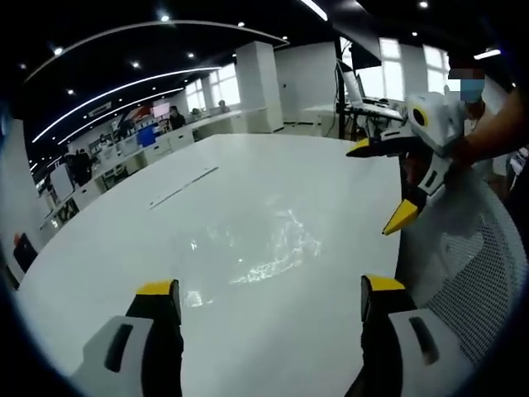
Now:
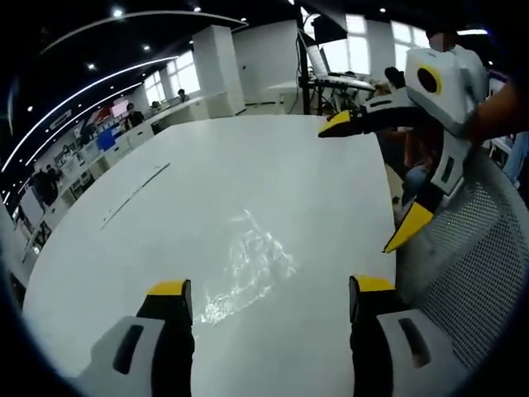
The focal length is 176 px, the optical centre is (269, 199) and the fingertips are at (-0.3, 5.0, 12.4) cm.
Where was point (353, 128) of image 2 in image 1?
[371, 151]
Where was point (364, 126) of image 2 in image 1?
[379, 150]
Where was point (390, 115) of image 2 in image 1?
[397, 142]
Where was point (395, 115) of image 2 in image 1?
[403, 141]
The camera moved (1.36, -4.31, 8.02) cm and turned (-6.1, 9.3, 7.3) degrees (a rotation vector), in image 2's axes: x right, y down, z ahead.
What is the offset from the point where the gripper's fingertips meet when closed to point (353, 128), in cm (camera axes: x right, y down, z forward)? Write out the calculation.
Match in image 1: (371, 151)
Lens distortion: too large to triangulate
Depth ≈ 18.0 cm
Right of the camera ≈ 10.0 cm
Down from the camera ≈ -8.5 cm
Offset = (right, down, depth) − fingertips = (10.0, -8.5, 18.0) − (-0.3, 5.0, 12.4) = (10.3, -13.5, 5.6) cm
Between the fingers? no
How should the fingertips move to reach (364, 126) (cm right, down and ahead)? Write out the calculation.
Match in image 1: (379, 150)
Lens distortion: too large to triangulate
Depth ≈ 17.2 cm
Right of the camera ≈ 11.2 cm
Down from the camera ≈ -8.6 cm
Offset = (right, down, depth) − fingertips = (11.2, -8.6, 17.2) − (-0.3, 5.0, 12.4) = (11.5, -13.6, 4.8) cm
Between the fingers? no
